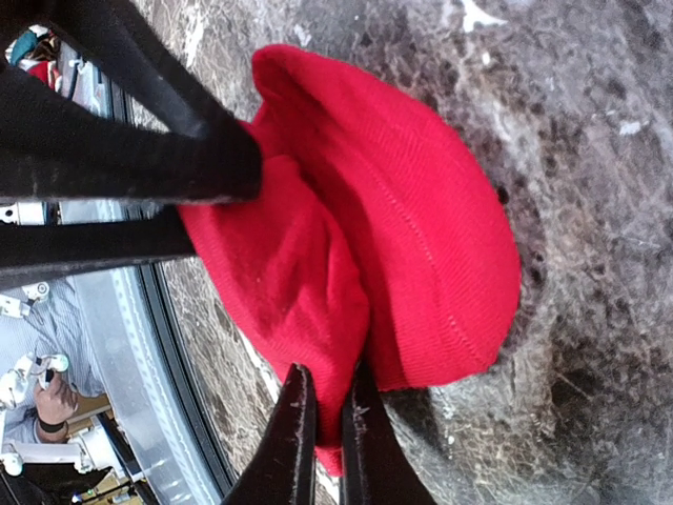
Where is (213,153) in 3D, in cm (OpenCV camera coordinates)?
(-2.1, -1.9, 6.3)

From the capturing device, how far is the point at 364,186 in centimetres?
7.3

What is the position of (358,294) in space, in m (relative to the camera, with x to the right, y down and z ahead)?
(0.007, 0.009, 0.076)

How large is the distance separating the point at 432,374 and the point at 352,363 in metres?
0.017

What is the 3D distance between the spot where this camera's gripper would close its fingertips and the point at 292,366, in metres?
0.013

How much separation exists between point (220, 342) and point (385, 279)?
102 mm

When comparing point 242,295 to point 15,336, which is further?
point 15,336

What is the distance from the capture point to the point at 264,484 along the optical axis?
4.3 centimetres

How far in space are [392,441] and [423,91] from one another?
0.065 m

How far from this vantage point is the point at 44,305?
2.308 feet

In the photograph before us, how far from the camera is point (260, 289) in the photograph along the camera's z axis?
0.073m

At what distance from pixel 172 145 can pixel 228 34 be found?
77mm

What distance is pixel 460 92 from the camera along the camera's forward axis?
0.061m

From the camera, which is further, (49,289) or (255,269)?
(49,289)

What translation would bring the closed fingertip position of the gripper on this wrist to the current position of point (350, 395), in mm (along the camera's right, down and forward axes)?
(4, -2, -14)

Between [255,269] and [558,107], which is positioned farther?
[255,269]

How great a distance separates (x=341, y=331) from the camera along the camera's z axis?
71 mm

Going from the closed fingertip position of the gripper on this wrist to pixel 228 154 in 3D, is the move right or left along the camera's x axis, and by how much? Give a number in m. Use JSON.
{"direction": "left", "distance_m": 0.020}

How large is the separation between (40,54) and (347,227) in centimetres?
68.2

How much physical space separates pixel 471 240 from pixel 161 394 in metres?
0.254

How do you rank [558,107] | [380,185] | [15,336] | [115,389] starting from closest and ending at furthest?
[558,107] → [380,185] → [115,389] → [15,336]

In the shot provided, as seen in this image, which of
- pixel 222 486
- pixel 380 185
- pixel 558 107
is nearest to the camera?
pixel 558 107

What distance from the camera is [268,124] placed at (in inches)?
3.26

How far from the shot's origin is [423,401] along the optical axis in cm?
8.1

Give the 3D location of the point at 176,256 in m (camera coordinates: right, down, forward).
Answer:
(-0.035, 0.001, 0.080)

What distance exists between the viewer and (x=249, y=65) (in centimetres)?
10.1

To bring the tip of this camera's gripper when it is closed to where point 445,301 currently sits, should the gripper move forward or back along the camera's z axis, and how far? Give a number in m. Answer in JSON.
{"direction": "back", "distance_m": 0.017}
